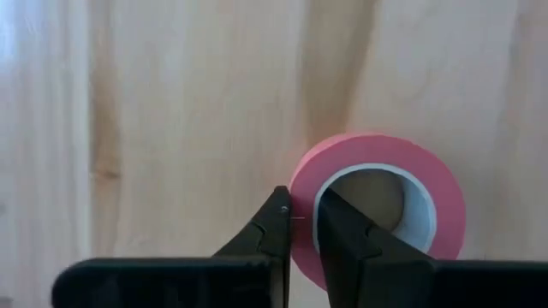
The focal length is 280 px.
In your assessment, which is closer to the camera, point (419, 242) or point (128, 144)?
point (419, 242)

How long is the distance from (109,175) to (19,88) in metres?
0.057

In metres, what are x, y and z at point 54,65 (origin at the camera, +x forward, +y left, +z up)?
(0.122, 0.099, 0.040)

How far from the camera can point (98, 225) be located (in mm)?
130

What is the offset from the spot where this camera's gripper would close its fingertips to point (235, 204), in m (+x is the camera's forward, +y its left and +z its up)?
(0.013, 0.028, -0.002)

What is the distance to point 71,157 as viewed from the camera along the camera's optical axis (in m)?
0.127

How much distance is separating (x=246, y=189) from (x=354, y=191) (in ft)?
0.151

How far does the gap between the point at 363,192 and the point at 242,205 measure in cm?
5.2

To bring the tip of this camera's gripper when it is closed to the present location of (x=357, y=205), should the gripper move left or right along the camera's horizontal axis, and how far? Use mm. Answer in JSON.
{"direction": "right", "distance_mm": 24}

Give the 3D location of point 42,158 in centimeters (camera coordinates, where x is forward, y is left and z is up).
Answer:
(12.8, 10.9, -0.1)

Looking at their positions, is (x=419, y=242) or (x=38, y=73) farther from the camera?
(x=38, y=73)

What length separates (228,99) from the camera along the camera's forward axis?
0.117 metres

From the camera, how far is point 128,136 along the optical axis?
0.123 m

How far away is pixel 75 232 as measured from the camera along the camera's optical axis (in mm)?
131

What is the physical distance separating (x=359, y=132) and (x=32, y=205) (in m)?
0.155

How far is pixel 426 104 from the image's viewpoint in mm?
110

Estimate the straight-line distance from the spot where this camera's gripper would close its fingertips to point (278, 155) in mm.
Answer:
23

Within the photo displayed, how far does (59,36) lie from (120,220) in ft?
0.283

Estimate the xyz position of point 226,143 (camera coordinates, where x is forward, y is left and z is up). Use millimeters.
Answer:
(119, 21, 6)

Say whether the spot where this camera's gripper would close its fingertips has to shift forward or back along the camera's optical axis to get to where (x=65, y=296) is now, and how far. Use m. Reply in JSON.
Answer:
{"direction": "back", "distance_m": 0.073}

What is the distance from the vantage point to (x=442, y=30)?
0.106 m

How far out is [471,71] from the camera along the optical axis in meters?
0.107

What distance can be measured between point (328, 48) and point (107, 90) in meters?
0.097

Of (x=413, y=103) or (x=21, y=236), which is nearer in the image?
(x=413, y=103)

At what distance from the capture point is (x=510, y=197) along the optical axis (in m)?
0.112
